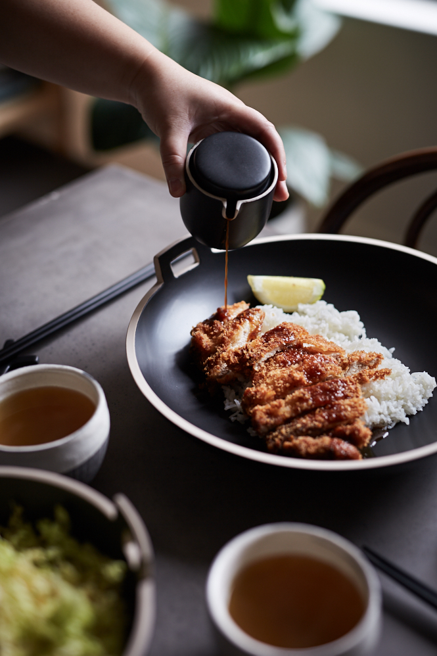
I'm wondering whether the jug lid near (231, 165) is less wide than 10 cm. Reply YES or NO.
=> YES
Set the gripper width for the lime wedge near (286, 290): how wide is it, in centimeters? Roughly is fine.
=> 3
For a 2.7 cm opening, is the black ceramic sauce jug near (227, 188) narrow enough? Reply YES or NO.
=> NO
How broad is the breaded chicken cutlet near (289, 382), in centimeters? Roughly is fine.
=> 8
